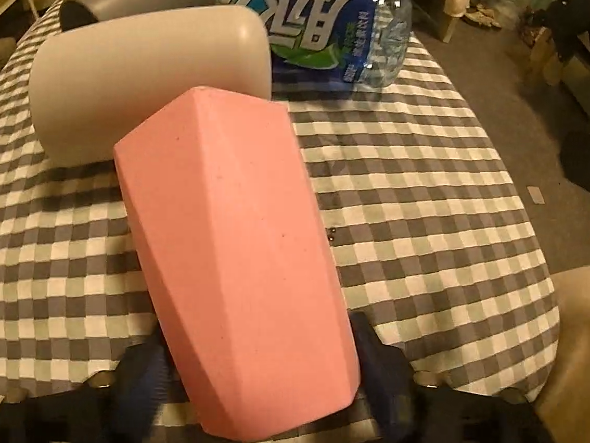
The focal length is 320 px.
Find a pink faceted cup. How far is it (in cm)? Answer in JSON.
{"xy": [234, 264], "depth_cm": 7.9}
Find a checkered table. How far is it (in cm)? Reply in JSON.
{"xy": [406, 202], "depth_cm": 15.1}
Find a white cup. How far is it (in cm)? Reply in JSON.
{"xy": [151, 82], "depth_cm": 10.9}
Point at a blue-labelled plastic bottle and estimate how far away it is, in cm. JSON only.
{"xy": [317, 30], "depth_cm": 14.6}
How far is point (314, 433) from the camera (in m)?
0.106
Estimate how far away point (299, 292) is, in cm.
8.3
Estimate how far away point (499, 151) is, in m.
0.879
